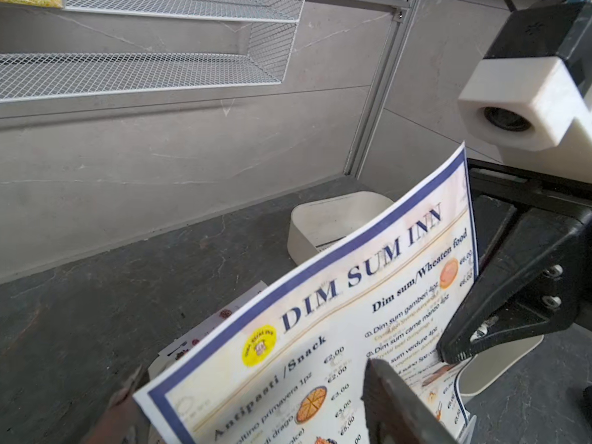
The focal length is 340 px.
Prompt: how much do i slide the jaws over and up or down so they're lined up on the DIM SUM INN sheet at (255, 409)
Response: 0.0 inches left, then 0.5 inches down

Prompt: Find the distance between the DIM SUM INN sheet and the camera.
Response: roughly 4.0 inches

